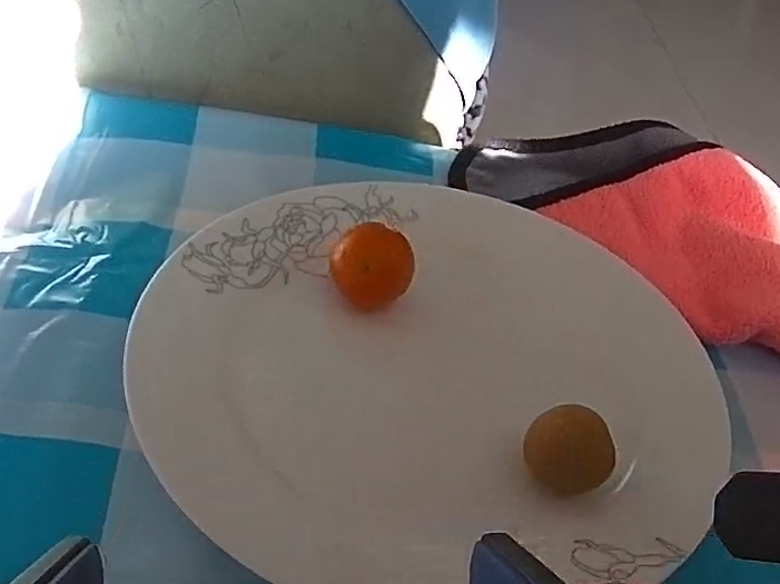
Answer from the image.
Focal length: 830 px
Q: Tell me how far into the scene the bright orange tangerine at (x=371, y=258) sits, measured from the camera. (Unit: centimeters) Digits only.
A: 29.3
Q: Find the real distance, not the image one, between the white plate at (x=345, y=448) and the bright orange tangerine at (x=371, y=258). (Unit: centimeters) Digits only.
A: 7.4
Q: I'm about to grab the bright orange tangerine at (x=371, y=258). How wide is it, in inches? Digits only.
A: 1.2
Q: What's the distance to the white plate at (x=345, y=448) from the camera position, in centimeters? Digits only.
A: 25.6
